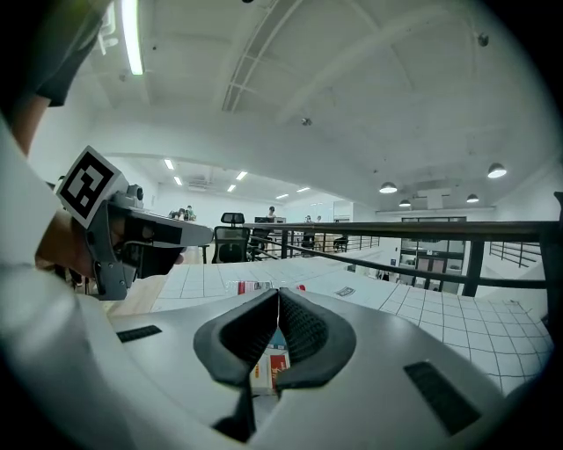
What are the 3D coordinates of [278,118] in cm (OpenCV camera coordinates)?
(-0.3, -254.1, 274.1)

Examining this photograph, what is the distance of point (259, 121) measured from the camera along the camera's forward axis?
2.66 m

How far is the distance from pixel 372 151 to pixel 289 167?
2693 millimetres

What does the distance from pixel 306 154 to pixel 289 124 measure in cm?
90.7

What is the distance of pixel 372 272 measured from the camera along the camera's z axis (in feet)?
19.69

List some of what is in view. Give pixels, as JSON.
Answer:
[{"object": "small wrapper", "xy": [267, 369]}, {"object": "bottle", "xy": [264, 286]}]

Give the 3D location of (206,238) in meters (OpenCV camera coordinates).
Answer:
(-0.095, 0.021, 0.162)

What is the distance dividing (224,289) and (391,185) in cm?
448.6

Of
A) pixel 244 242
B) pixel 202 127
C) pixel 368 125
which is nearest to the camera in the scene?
pixel 244 242

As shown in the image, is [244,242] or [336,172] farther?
[336,172]

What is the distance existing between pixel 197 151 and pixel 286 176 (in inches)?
81.09

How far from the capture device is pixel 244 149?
2.62 m

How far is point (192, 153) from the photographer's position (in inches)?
82.70

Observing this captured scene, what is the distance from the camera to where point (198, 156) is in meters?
2.17

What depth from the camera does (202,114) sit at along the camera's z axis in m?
2.07

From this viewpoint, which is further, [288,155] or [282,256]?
[288,155]

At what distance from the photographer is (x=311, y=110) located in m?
2.42

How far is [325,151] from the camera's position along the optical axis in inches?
142.94
